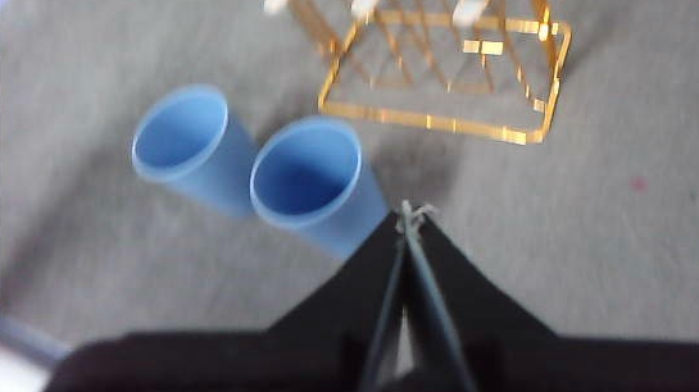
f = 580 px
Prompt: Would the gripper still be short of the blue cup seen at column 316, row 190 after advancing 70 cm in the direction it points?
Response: No

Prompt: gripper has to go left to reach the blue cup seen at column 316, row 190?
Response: Yes

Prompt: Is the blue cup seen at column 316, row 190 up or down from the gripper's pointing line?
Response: Down

